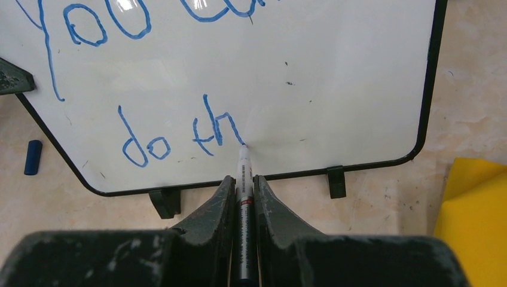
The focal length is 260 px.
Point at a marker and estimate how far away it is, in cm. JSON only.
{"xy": [245, 268], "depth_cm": 7.8}
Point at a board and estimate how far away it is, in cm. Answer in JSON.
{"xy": [178, 79], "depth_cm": 18.4}
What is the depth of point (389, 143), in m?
0.194
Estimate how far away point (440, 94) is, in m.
0.246
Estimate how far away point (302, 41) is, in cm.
16.2
